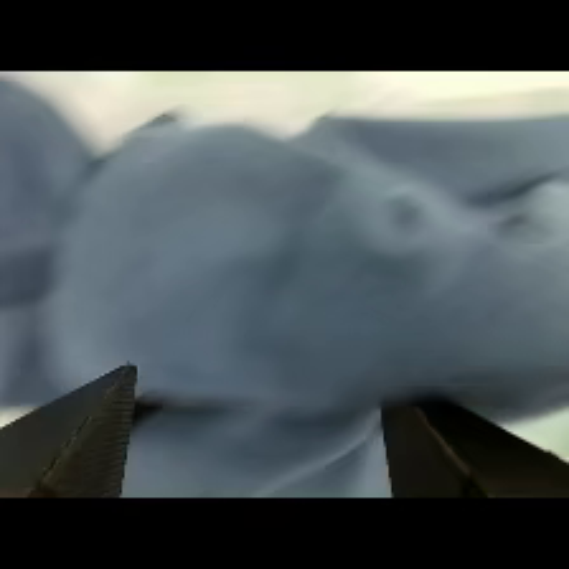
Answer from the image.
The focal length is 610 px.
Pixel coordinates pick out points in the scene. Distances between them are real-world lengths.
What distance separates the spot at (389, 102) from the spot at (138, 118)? approximately 0.130 meters
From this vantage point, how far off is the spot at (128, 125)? approximately 0.255 meters
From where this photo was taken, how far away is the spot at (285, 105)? approximately 0.285 meters
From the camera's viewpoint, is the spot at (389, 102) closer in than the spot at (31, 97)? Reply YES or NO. NO
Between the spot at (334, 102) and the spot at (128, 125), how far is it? approximately 0.102 meters
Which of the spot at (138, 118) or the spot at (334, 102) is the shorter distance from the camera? the spot at (138, 118)
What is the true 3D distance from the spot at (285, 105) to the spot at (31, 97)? approximately 0.112 meters
